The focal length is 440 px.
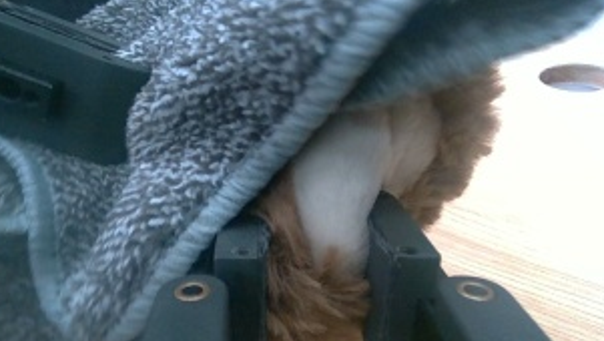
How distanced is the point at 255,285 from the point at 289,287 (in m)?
0.013

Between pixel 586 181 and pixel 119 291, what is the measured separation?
25.0 cm

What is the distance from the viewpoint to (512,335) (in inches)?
2.43

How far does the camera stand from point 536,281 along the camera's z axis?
0.650ft

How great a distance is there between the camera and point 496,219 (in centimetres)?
23.4

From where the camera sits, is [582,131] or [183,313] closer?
[183,313]

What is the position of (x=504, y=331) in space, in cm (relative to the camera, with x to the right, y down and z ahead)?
(2.9, 2.3, 6.2)

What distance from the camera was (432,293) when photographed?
75 millimetres

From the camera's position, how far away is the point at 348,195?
8.4cm

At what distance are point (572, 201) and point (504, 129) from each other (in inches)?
3.12

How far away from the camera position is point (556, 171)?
0.261 m

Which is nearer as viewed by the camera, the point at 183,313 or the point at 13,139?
the point at 183,313

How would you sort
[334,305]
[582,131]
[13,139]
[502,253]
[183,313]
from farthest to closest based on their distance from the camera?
[582,131] → [502,253] → [13,139] → [334,305] → [183,313]

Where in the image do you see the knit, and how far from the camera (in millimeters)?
(267, 67), 92 millimeters

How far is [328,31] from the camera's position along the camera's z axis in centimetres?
8.8

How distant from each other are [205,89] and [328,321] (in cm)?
5.7

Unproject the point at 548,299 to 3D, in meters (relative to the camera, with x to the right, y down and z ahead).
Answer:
(0.105, 0.055, 0.190)

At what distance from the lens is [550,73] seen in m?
0.363
